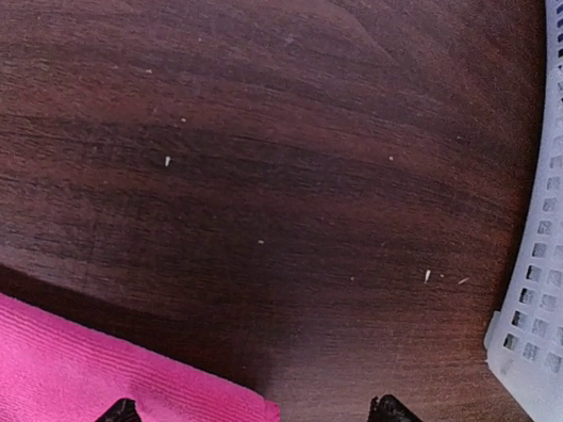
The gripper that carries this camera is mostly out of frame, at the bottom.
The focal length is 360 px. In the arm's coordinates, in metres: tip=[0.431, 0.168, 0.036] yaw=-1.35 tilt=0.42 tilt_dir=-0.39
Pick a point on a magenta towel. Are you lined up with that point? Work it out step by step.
Magenta towel: at (7, 379)
Going straight down, the gripper lands at: (247, 400)
Gap right in the picture ≈ -0.075 m
Gap up in the picture ≈ 0.010 m
Picture right, in the arm's axes = (cos(yaw), sin(yaw)) = (cos(-1.35), sin(-1.35)) = (0.219, -0.976)
Picture up, in the arm's axes = (-sin(yaw), cos(yaw)) = (0.976, 0.219)
Move = gap right × picture right + gap up × picture up = -0.075 × (0.219, -0.976) + 0.010 × (0.976, 0.219) = (-0.007, 0.075) m
Target = tip + move = (0.431, 0.168) + (-0.007, 0.075) = (0.424, 0.243) m
Length of the move = √((-0.007)² + 0.075²) = 0.075 m
Lined up (within 0.02 m)? 0.075 ≥ 0.02, so no
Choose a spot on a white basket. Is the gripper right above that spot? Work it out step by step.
White basket: at (535, 342)
Going straight down, the gripper lands at: (247, 400)
Gap right in the picture ≈ 0.114 m
Gap up in the picture ≈ 0.005 m
Picture right, in the arm's axes = (cos(yaw), sin(yaw)) = (cos(-1.35), sin(-1.35)) = (0.219, -0.976)
Picture up, in the arm's axes = (-sin(yaw), cos(yaw)) = (0.976, 0.219)
Move = gap right × picture right + gap up × picture up = 0.114 × (0.219, -0.976) + 0.005 × (0.976, 0.219) = (0.030, -0.110) m
Target = tip + move = (0.431, 0.168) + (0.030, -0.110) = (0.461, 0.058) m
Length of the move = √(0.030² + (-0.110)²) = 0.114 m
Lined up (within 0.02 m)? 0.114 ≥ 0.02, so no
